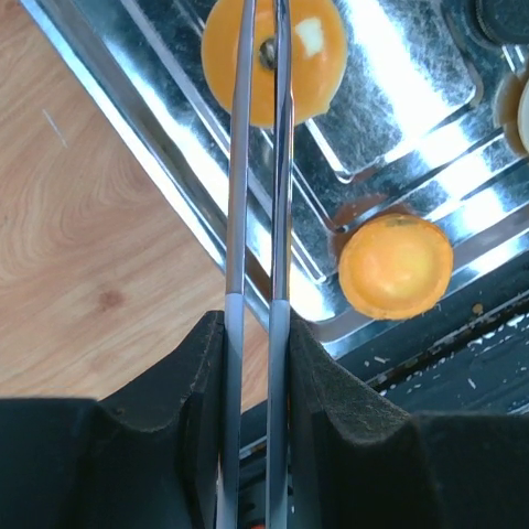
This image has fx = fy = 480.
Question: Judging by the image, which way, down or up, should the orange tart go to reach the orange pastry?
Answer: Down.

Question: Which way must the orange tart move to reach the orange pastry, left or right?
Answer: Right.

Question: Hey, can you tell me if the orange pastry is narrower than 1 in? Write 1 for yes and 0 for no.
Answer: 0

